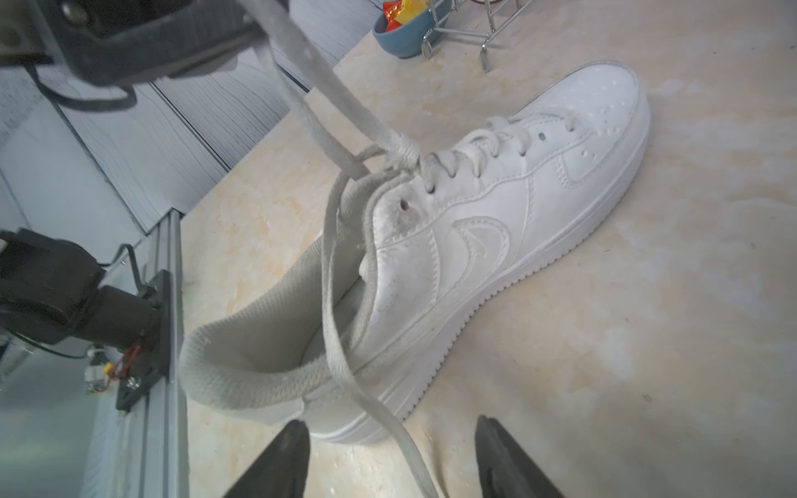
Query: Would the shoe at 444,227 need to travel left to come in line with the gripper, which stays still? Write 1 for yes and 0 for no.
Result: 1
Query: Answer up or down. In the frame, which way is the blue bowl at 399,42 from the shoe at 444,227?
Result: up
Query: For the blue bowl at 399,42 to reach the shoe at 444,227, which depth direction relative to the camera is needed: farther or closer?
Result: closer
